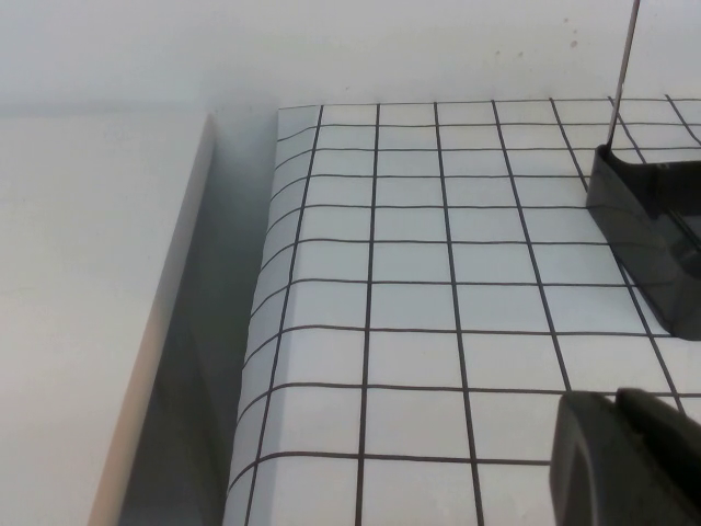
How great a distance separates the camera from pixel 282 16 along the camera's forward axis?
504 millimetres

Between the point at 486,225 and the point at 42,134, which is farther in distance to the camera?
the point at 42,134

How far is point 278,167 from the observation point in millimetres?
493

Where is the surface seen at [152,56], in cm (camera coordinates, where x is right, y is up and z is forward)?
(-15.4, 17.1, 52.9)

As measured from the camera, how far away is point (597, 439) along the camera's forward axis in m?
0.092

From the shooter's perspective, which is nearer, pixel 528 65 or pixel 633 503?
pixel 633 503

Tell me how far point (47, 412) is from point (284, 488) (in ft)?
0.403

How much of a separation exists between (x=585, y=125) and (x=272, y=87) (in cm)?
24.6

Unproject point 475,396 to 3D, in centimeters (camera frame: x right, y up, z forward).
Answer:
(6.0, -5.7, 30.5)

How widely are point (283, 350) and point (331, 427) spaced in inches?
2.24

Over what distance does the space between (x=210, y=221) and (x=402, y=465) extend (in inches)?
15.52

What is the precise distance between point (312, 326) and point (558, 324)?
0.126 m

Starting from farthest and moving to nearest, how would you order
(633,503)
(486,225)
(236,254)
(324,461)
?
(236,254)
(486,225)
(324,461)
(633,503)

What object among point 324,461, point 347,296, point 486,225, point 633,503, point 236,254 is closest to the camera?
point 633,503

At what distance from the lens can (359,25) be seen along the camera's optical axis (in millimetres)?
506

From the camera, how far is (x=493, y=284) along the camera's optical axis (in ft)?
1.195

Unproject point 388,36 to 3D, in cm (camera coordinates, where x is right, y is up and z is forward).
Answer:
(3.2, 18.1, 51.0)

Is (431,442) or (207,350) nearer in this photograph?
(431,442)

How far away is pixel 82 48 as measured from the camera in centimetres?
52.8

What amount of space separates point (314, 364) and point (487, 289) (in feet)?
0.348

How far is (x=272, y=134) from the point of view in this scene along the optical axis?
0.564m

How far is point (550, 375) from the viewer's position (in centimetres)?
31.3

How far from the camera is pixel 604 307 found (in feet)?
1.137
